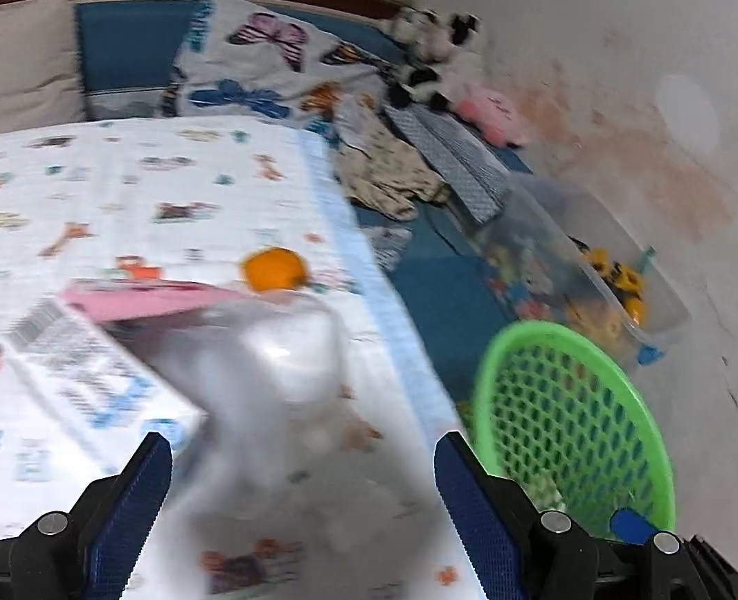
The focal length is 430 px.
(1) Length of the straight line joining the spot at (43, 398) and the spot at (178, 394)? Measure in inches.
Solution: 2.5
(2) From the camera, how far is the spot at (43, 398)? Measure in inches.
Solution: 5.6
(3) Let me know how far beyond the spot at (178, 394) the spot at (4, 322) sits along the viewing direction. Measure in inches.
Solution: 1.7
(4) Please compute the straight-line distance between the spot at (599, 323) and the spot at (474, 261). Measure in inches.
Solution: 14.6
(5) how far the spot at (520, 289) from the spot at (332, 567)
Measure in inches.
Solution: 29.6
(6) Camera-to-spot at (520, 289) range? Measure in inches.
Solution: 33.4
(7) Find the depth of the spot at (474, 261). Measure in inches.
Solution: 39.3
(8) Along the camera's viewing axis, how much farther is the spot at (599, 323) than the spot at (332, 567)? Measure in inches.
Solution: 19.7
